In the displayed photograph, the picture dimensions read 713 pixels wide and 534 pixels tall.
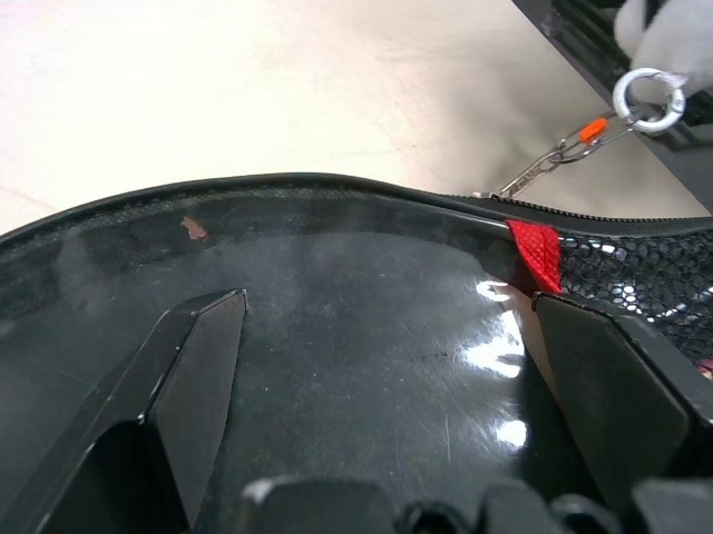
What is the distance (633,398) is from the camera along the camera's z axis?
6.8 cm

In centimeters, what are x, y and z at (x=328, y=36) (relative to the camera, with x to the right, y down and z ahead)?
(-1.3, -11.8, 21.8)

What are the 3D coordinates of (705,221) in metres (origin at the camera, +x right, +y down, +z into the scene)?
(0.092, -0.013, 0.112)

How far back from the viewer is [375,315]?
0.106m

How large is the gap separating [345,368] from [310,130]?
4.17 inches

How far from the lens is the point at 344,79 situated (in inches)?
7.64

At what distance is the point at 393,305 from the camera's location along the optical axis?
107mm

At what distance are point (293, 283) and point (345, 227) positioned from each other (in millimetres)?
21

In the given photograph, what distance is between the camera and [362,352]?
101 mm

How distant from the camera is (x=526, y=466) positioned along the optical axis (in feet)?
0.292

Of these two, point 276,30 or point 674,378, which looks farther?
point 276,30

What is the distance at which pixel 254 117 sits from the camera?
0.173 meters

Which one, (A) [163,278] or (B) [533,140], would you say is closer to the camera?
(A) [163,278]

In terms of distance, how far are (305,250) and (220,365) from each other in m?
0.039

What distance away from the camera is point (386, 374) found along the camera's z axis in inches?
3.87

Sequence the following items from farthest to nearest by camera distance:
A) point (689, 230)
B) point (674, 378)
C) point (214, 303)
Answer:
1. point (689, 230)
2. point (214, 303)
3. point (674, 378)

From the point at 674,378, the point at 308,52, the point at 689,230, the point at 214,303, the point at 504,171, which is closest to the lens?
the point at 674,378

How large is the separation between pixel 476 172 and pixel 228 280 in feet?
0.321

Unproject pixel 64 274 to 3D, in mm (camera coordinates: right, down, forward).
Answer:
(-69, 1, 104)

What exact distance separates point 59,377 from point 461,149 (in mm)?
145

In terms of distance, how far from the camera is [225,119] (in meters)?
0.171

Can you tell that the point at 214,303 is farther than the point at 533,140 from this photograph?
No

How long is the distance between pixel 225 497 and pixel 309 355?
3.3 centimetres
